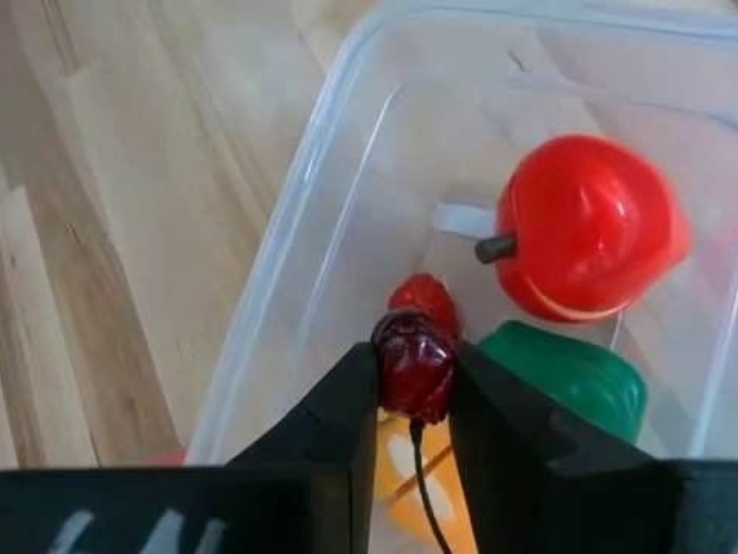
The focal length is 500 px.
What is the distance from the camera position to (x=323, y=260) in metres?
0.225

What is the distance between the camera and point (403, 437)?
6.41 inches

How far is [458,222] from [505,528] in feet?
0.500

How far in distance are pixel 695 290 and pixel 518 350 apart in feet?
0.252

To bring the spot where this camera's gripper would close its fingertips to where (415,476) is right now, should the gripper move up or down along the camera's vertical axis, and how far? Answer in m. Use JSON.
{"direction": "down", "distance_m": 0.044}

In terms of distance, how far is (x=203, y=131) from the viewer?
25.7cm

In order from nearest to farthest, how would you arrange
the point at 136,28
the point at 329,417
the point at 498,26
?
the point at 329,417 < the point at 498,26 < the point at 136,28

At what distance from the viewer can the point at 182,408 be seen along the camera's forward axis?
8.95 inches

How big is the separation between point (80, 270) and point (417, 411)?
23.1 centimetres

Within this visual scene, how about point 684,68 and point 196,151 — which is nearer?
point 684,68

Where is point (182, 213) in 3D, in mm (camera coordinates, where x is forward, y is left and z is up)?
(250, 93, 32)

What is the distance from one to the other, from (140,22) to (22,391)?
0.212m

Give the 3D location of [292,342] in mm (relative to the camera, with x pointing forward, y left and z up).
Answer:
(220, 33, -29)

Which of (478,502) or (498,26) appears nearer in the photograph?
(478,502)

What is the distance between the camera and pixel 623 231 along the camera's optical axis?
0.141 m

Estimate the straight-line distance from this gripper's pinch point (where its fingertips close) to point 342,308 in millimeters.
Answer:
111

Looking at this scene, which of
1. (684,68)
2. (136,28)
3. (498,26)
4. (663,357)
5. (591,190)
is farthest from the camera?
(136,28)

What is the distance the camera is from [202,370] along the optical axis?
0.751 ft

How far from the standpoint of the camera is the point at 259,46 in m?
0.259

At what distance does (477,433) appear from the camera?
0.080 m

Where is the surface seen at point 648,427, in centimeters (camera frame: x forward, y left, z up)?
(17.6, -9.9, -5.3)

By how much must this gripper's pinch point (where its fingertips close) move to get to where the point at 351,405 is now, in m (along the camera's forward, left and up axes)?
(-0.034, 0.013, 0.000)

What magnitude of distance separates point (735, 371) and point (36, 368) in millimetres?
309

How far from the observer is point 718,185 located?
0.187m

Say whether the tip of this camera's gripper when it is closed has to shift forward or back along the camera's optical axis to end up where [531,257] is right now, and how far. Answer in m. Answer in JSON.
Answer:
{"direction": "forward", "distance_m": 0.044}

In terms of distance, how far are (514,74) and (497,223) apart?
8.9cm

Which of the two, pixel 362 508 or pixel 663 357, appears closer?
pixel 362 508
